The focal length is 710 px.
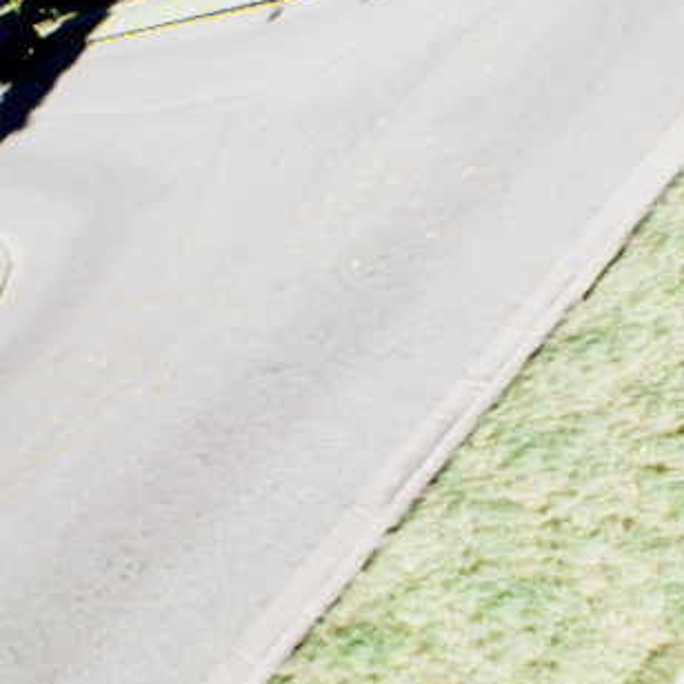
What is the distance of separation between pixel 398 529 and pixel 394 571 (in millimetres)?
314

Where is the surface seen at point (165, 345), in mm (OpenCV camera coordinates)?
(-2089, 48, 8289)

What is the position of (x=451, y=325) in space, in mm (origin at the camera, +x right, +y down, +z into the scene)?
(947, -137, 6241)

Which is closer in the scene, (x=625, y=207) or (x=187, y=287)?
(x=625, y=207)

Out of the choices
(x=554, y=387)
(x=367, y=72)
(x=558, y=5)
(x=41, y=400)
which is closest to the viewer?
(x=554, y=387)

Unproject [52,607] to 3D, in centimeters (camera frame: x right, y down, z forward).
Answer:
(-254, 232, 606)

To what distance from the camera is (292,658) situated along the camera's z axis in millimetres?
4519

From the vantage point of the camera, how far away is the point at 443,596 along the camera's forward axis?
4.35 m

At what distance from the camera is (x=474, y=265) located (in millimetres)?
6681

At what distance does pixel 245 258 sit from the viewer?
8866 mm

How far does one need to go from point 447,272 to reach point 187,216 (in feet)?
17.2

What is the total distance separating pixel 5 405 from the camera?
30.0 feet

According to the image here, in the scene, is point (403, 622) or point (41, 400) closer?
point (403, 622)

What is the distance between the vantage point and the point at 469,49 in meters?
10.1

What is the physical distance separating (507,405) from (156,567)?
124 inches

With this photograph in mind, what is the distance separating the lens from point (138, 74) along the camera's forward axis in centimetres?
1911

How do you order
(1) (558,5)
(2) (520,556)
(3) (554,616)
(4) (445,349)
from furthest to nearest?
(1) (558,5) > (4) (445,349) > (2) (520,556) > (3) (554,616)

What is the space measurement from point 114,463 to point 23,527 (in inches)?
44.7

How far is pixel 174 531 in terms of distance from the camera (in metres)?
6.02

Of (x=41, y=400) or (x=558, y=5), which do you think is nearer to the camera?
(x=41, y=400)

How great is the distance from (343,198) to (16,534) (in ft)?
17.2

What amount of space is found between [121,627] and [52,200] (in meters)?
11.4

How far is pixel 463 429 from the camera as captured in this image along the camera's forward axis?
521 centimetres
